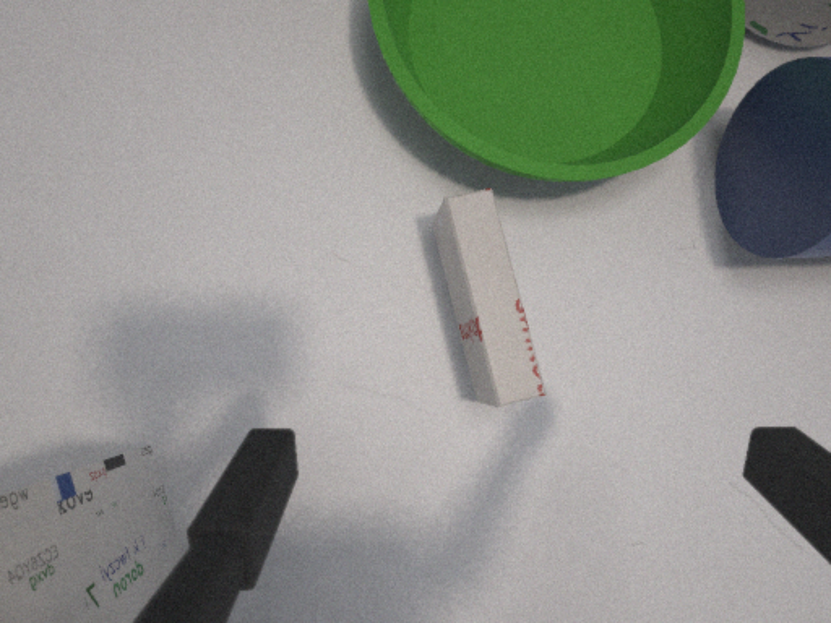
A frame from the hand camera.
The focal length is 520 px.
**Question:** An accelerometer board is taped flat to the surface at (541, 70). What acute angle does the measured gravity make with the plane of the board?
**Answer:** About 90°

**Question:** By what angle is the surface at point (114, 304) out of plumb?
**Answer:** About 90°

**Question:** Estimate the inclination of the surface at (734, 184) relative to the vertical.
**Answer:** About 0°

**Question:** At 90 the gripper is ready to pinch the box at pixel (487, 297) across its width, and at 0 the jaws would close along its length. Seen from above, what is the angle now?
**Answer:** About 76°

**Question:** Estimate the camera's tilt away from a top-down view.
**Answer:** About 9°

